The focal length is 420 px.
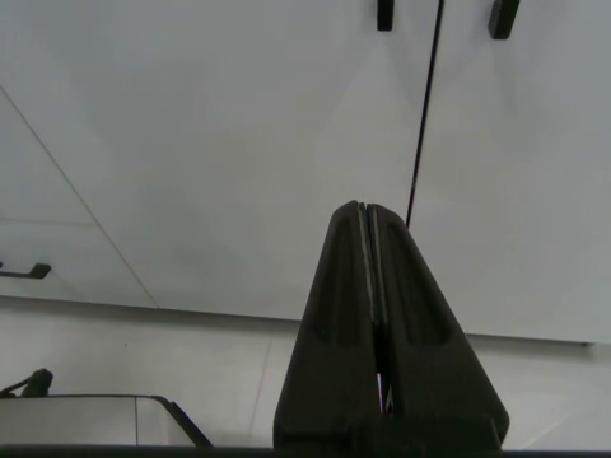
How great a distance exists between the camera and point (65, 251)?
2.021 feet

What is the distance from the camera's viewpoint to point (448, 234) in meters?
0.50

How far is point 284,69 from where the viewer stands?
355 millimetres

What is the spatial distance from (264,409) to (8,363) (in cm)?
46.9

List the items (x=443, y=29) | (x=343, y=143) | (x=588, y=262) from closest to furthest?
(x=443, y=29) < (x=343, y=143) < (x=588, y=262)

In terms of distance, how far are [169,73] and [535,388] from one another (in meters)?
0.70

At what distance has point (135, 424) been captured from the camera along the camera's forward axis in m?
0.48

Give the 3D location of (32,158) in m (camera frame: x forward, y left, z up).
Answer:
(0.473, 0.294, 0.076)

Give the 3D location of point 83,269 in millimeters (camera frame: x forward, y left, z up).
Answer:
(650, 330, -61)

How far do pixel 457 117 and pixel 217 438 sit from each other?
0.59 meters

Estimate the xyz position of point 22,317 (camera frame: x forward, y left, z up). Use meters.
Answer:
(0.829, 0.534, -0.168)

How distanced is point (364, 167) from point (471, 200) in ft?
0.42

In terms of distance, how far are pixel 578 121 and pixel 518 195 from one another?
100mm

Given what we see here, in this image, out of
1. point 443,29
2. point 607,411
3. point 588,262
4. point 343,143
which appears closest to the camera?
point 443,29

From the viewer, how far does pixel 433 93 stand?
0.36 m

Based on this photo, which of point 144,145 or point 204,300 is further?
point 204,300

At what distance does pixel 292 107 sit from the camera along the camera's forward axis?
385mm

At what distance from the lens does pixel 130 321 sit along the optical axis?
0.80 meters

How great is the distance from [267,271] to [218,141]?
0.23 m

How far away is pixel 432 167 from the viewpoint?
422 mm

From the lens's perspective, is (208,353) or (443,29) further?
(208,353)

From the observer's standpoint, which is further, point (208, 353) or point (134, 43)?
point (208, 353)

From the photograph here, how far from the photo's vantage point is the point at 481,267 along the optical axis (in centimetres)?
54.8
